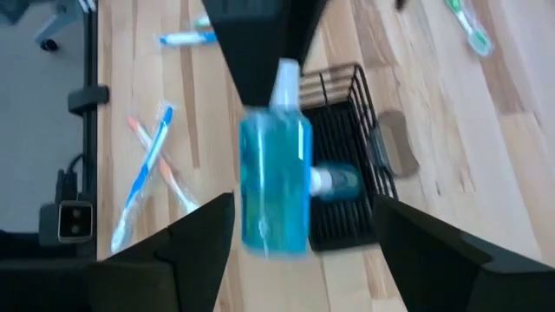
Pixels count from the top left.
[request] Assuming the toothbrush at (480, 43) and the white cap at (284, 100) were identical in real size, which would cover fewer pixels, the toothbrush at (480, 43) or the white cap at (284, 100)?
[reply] The toothbrush
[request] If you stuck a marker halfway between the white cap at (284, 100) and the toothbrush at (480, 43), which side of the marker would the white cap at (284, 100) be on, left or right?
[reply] Left
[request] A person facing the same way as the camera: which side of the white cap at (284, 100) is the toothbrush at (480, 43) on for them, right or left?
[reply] Right
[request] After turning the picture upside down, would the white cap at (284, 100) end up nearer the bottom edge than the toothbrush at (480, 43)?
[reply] No
